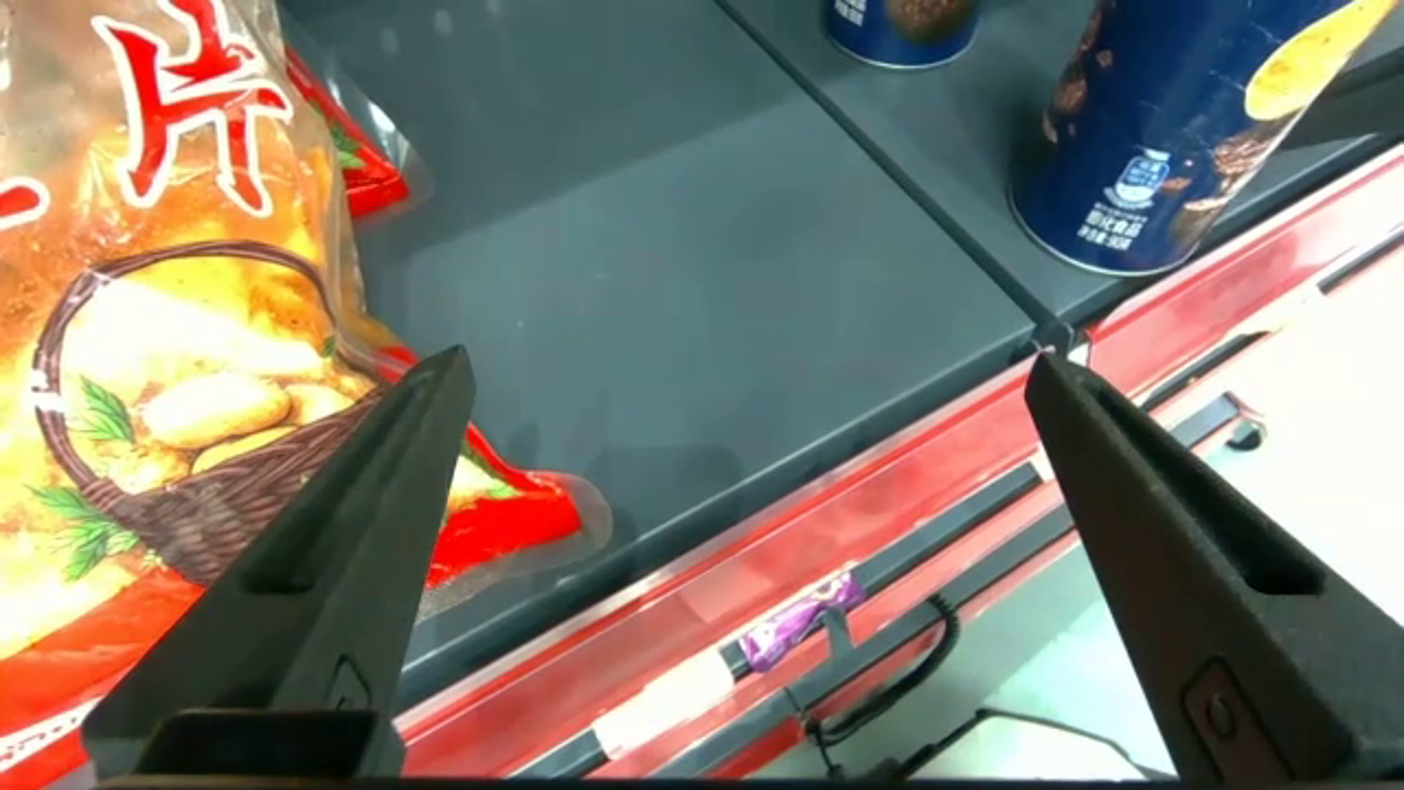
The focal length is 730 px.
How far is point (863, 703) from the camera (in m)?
1.006
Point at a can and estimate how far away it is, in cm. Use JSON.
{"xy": [904, 34], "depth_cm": 28.7}
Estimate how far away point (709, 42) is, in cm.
30.4
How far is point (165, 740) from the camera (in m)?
0.064
